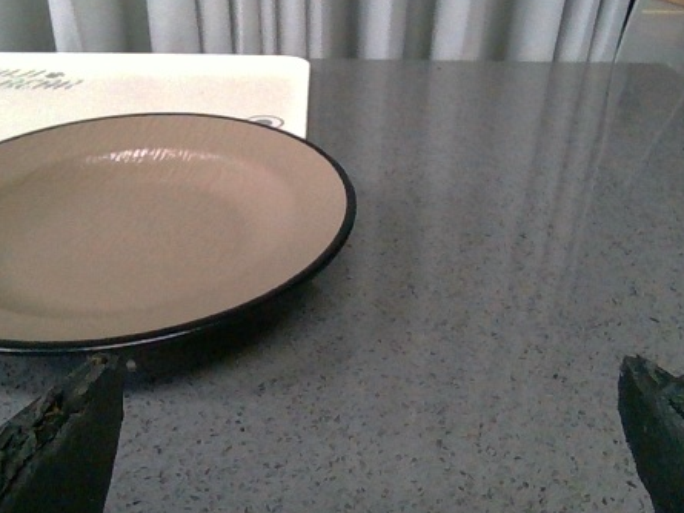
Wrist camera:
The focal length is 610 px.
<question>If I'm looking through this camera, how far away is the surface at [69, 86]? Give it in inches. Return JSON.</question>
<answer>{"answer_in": 23}</answer>
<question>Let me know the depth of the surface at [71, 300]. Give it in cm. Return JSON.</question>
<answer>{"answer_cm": 27}</answer>
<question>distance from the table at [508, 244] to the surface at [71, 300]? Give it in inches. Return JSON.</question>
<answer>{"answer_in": 9}</answer>
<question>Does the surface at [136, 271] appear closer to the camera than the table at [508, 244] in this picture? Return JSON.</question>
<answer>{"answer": true}</answer>
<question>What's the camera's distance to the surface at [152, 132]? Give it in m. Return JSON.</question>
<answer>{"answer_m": 0.37}</answer>
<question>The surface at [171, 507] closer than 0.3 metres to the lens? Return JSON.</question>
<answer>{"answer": true}</answer>
